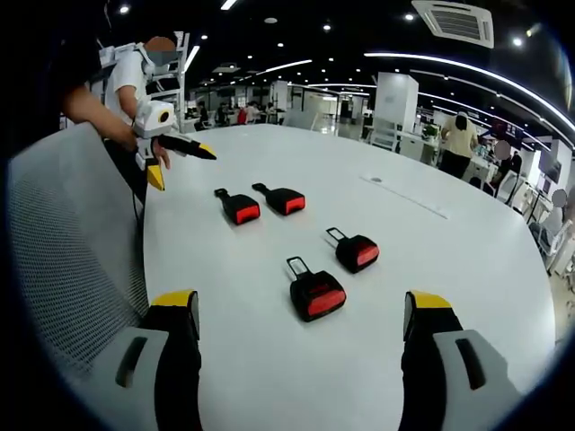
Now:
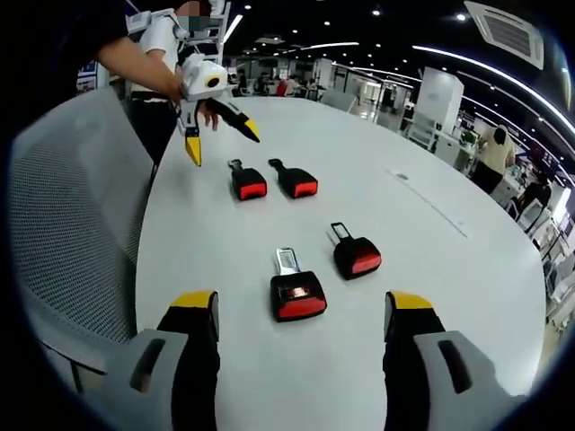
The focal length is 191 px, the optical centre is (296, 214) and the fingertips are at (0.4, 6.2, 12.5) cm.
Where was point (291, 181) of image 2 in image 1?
[281, 200]
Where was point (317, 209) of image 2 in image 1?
[309, 220]
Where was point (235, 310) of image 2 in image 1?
[263, 319]
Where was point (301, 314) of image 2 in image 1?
[327, 308]
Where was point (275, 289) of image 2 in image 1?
[297, 293]
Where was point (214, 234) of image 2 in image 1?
[221, 258]
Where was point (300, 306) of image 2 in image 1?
[324, 301]
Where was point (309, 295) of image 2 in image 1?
[330, 290]
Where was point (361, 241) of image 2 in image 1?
[357, 239]
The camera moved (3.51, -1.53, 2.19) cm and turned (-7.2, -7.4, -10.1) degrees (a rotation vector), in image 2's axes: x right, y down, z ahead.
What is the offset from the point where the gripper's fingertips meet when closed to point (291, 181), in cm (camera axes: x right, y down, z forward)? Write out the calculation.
Same point in image 1: (281, 200)
Lens distortion: small
With the camera's turn undone = (281, 200) rotated by (7.2, 7.4, 10.1) degrees = (310, 175)
Shift in x = 310 - 291 = 19 px
Pixels from centre = 310 - 296 = 14 px
Depth = (focal length · move right - pixels from centre · move ahead) / shift = (191 · 3.51 - 14 · 2.19) / 19 = (670.41 - 30.66) / 19 = 639.75 / 19 = 33.7 cm
Right of the camera = (x - centre x) · depth / focal length = (291 - 296) · 33.7 / 191 = -0.9 cm
Down from the camera = (y - centre y) · depth / focal length = (181 - 214) · 33.7 / 191 = -5.8 cm
From the fingertips = (right, down, depth) - fingertips = (-0.9, -5.8, 33.7) - (0.4, 6.2, 12.5) = (-1.3, -12.0, 21.2) cm
Between the fingers? no
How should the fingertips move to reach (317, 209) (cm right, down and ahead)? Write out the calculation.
Same point in image 1: (309, 220)
Lens distortion: small
With the camera's turn undone = (309, 220) rotated by (7.2, 7.4, 10.1) degrees = (335, 200)
Shift in x = 335 - 317 = 18 px
Pixels from centre = 335 - 296 = 39 px
Depth = (focal length · move right - pixels from centre · move ahead) / shift = (191 · 3.51 - 39 · 2.19) / 18 = (670.41 - 85.41) / 18 = 585 / 18 = 32.5 cm
Right of the camera = (x - centre x) · depth / focal length = (317 - 296) · 32.5 / 191 = 3.6 cm
Down from the camera = (y - centre y) · depth / focal length = (209 - 214) · 32.5 / 191 = -0.9 cm
From the fingertips = (right, down, depth) - fingertips = (3.6, -0.9, 32.5) - (0.4, 6.2, 12.5) = (3.2, -7.1, 20.0) cm
Between the fingers? no
